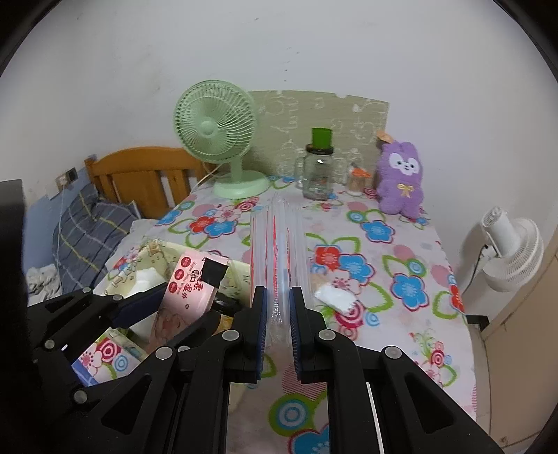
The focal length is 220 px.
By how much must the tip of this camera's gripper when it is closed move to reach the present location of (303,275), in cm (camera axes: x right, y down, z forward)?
(1.6, -1.3, 0.9)

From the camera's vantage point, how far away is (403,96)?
42.8cm

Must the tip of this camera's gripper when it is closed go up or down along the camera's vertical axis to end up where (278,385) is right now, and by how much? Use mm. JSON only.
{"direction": "down", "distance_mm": 141}

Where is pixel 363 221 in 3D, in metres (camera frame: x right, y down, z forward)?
(0.206, -0.041, 0.481)

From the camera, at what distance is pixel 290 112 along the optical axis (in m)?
0.562

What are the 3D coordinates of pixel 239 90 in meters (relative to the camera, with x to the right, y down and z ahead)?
(-0.081, -0.317, 0.376)

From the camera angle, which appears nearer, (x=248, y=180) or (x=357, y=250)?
(x=357, y=250)

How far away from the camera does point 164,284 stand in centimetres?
14.4

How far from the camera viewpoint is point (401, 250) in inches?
15.73

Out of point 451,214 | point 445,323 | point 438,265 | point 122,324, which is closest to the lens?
point 122,324

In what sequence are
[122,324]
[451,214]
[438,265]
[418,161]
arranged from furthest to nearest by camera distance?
[451,214] > [418,161] > [438,265] > [122,324]

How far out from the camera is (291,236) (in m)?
0.150

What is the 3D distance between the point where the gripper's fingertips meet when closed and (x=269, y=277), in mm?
15

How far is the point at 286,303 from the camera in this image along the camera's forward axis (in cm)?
12.6

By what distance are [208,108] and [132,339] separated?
0.463m

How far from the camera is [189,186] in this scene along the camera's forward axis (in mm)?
815

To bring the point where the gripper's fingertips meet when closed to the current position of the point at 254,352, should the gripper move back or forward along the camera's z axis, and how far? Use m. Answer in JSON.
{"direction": "back", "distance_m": 0.057}

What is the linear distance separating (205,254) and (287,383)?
0.624 ft

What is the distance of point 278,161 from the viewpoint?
0.672 meters

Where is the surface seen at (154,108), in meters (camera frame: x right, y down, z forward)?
(-0.485, -0.515, 0.632)

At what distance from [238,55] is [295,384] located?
0.789 meters

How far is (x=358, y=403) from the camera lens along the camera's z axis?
0.145 feet

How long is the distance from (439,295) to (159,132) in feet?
3.349

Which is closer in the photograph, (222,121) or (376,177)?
(222,121)

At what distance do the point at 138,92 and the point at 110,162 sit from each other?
425mm

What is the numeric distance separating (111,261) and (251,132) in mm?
546
